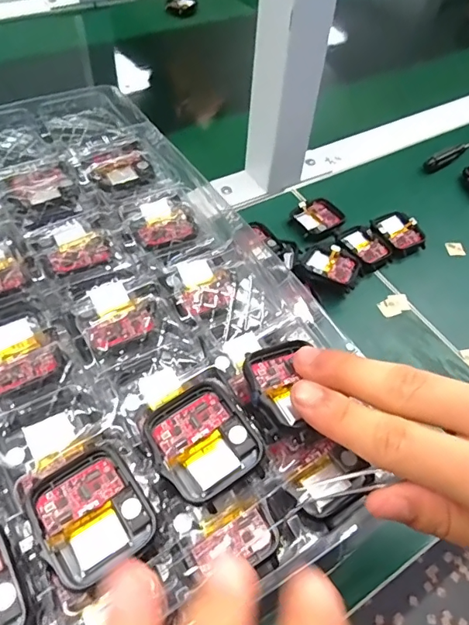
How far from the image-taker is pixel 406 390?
7.18 inches

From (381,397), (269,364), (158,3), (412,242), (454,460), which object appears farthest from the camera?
(158,3)

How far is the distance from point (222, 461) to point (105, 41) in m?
0.704

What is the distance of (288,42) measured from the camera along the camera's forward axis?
0.346 meters

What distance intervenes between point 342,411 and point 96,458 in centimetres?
9.8

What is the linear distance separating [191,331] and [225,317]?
0.060 feet

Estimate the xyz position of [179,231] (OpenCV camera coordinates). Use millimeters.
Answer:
(-32, -47, 282)

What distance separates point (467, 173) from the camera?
0.479 metres

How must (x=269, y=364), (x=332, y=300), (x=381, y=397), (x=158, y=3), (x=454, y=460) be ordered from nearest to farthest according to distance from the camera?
(x=454, y=460), (x=381, y=397), (x=269, y=364), (x=332, y=300), (x=158, y=3)

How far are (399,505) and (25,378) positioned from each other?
6.56 inches

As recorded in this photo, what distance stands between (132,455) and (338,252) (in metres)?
0.253

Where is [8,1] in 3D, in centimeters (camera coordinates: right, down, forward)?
(-29.9, -41.2, 66.1)

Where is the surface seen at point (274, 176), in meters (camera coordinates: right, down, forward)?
(0.037, -0.122, 0.438)

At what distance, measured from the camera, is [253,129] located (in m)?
0.427

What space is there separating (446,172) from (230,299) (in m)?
0.357

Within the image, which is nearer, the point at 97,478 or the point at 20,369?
the point at 97,478

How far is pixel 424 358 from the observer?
13.88 inches

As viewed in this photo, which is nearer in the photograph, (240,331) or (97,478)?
(97,478)

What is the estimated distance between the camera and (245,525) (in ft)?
0.619

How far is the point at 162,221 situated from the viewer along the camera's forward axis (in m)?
0.285

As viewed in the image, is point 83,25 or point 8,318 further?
point 83,25

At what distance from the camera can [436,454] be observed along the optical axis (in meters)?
0.168

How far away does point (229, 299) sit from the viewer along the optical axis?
0.782ft
